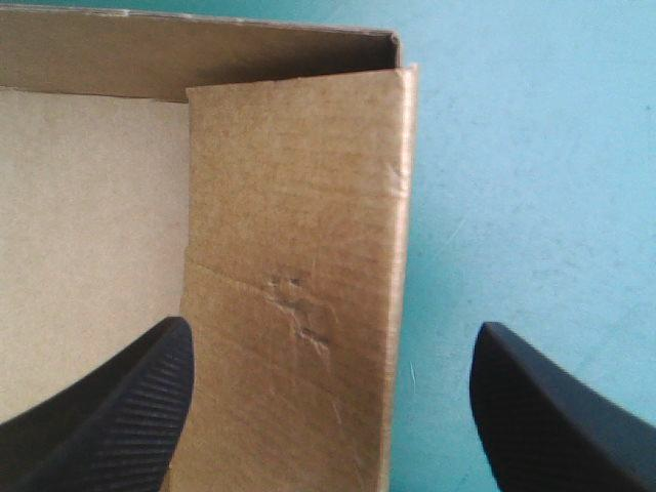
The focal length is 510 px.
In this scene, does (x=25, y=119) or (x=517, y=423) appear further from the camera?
(x=25, y=119)

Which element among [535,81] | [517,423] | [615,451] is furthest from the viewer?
[535,81]

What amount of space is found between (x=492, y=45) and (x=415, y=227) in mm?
89

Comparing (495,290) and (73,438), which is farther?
(495,290)

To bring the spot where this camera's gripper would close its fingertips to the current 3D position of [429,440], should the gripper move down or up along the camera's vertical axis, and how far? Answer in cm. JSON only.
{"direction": "down", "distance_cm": 7.1}

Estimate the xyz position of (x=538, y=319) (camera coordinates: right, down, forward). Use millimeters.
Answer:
(97, 44, 233)

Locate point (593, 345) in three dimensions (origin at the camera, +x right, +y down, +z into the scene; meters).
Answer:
(0.121, 0.056, 0.231)

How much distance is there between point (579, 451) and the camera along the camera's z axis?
0.245ft

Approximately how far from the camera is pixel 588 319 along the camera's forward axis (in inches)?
9.09

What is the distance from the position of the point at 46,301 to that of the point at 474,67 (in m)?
0.235

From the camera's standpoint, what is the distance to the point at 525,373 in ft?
0.309

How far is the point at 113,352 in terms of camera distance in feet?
0.827

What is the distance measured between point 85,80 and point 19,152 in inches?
2.55

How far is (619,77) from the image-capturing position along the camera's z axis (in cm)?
22.5

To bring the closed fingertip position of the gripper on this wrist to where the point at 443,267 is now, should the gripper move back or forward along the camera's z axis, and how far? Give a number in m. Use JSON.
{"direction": "forward", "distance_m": 0.115}

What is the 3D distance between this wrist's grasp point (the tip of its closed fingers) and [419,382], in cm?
13.3

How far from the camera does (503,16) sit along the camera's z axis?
0.229 metres

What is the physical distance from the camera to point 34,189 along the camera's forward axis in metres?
0.252

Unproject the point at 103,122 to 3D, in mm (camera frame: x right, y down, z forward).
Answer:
(-108, -48, 247)

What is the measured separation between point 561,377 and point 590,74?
179mm

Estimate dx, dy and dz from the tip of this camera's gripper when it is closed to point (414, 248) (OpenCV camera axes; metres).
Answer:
(0.040, -0.020, 0.116)

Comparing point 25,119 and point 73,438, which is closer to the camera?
point 73,438

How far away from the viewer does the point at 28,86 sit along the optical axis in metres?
0.240

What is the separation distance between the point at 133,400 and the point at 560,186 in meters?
0.203

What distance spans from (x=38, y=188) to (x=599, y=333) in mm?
274

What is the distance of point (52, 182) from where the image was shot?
251mm

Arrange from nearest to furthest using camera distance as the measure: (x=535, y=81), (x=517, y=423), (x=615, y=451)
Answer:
(x=615, y=451), (x=517, y=423), (x=535, y=81)
